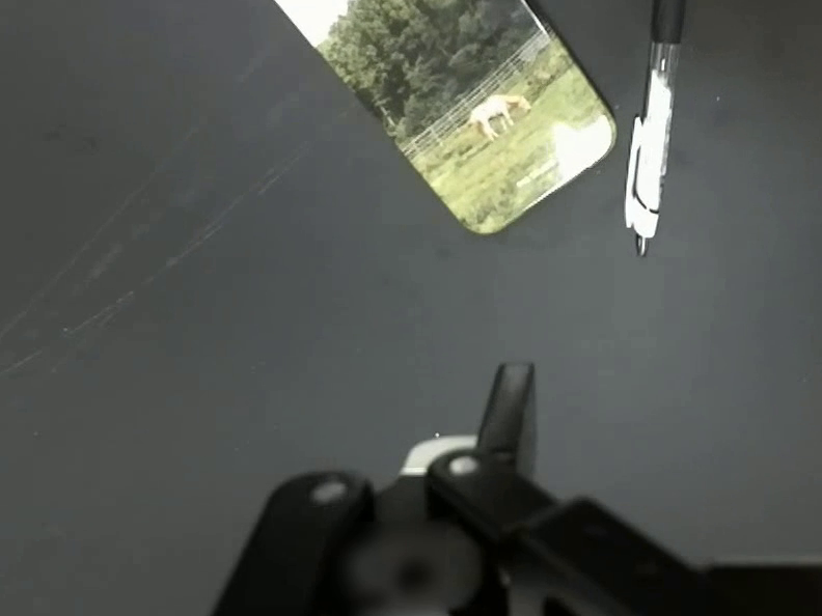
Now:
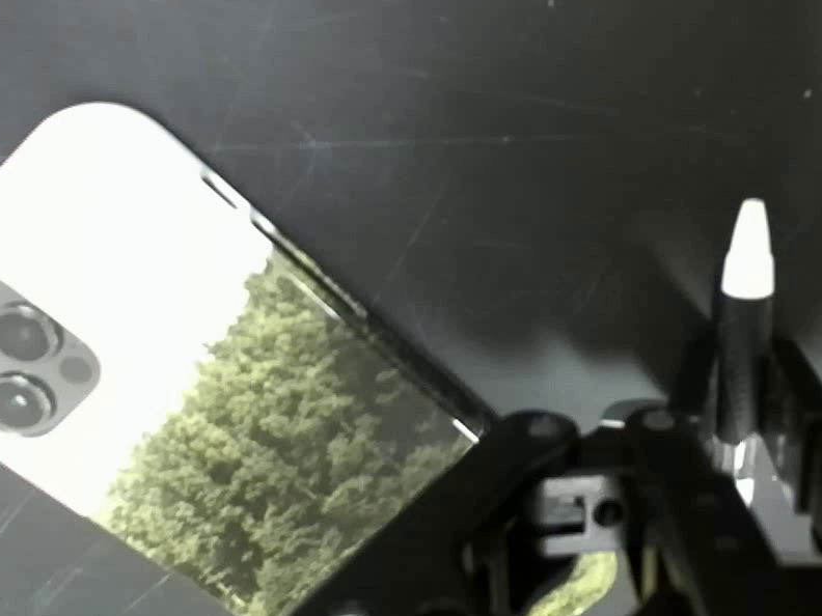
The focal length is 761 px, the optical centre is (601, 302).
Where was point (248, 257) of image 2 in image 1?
out of view
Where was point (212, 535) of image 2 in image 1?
[383, 71]
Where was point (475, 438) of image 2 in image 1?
[542, 28]
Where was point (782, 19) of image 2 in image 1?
out of view
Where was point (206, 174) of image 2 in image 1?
out of view
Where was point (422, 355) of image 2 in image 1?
out of view
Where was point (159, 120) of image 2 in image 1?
out of view
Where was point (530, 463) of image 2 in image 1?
on the gripper
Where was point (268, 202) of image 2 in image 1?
out of view
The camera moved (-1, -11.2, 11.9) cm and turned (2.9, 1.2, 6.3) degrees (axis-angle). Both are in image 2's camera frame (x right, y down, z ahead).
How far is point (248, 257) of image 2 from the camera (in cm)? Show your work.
Same point in image 1: out of view, so can't triangulate
Depth ~ 14.4 cm
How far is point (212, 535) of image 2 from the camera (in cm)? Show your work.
Same point in image 1: (383, 71)
Lens distortion: small
With the camera's turn undone = (383, 71) rotated by (-2.9, -1.2, -6.3) degrees = (347, 137)
Shift in y = 137 - 535 = -398 px
Pixels from centre = 137 - 302 = -165 px
Depth = (focal length * move down - pixels from centre * move ahead) / shift = (761 * (-11.2) - (-165) * 11.9) / (-398) = (-8523.2 - (-1963.5)) / (-398) = -6559.7 / (-398) = 16.5 cm
